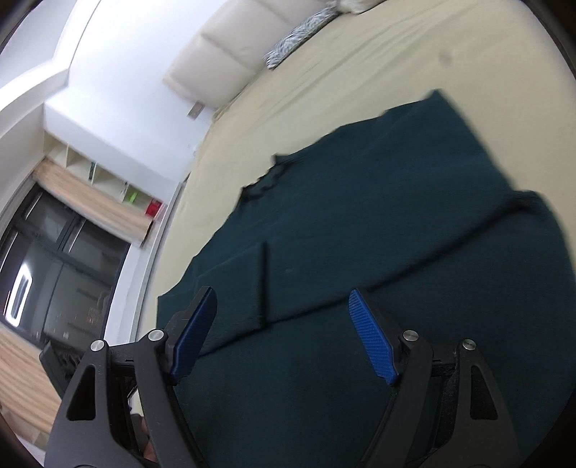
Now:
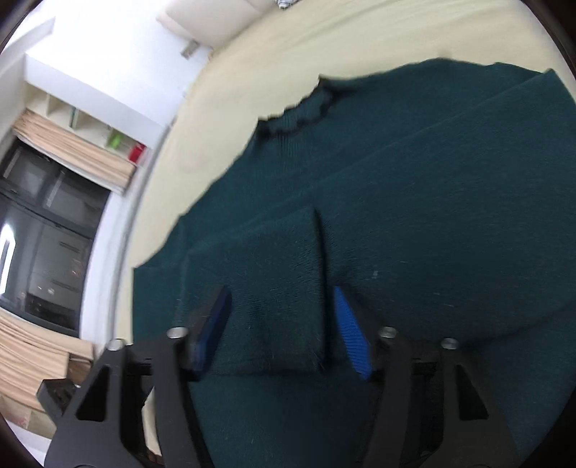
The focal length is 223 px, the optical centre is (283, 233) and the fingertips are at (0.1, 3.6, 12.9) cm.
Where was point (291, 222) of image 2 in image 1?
[248, 252]
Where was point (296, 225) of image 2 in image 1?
[251, 253]
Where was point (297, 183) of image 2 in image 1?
[259, 228]
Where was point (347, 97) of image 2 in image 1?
[292, 167]
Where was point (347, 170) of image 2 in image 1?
[282, 217]
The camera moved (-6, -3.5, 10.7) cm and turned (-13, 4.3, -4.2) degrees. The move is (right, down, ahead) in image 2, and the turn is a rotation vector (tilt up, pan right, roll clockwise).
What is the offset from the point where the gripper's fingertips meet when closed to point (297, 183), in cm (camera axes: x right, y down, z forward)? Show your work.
In image 1: (259, 228)
Lens distortion: small
Corrected for the turn = (259, 228) rotated by (13, -4.3, 4.2) degrees = (243, 173)
Parallax in x = 243 - 297 = -54 px
Pixels from centre = 243 - 283 = -40 px
Depth = (focal length · move right - pixels from centre · move ahead) / parallax = (223 · (-6) - (-40) · 10.7) / (-54) = (-1338 - (-428)) / (-54) = -910 / (-54) = 16.9 cm
Right of the camera = (x - centre x) · depth / focal length = (297 - 283) · 16.9 / 223 = 1.1 cm
Down from the camera = (y - centre y) · depth / focal length = (183 - 233) · 16.9 / 223 = -3.8 cm
Offset = (right, down, depth) - fingertips = (1.1, -3.8, 16.9) - (0.1, 3.6, 12.9) = (1.0, -7.4, 4.0) cm
Would the fingertips close on that exact spot? no
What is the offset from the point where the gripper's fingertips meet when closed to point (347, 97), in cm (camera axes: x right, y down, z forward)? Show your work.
In image 1: (292, 167)
Lens distortion: too large to triangulate
Depth by eye ≈ 16.5 cm
Right of the camera ≈ 5.6 cm
Down from the camera ≈ -12.0 cm
Offset = (right, down, depth) - fingertips = (5.6, -12.0, 16.5) - (0.1, 3.6, 12.9) = (5.5, -15.6, 3.6) cm
Would the fingertips close on that exact spot? no
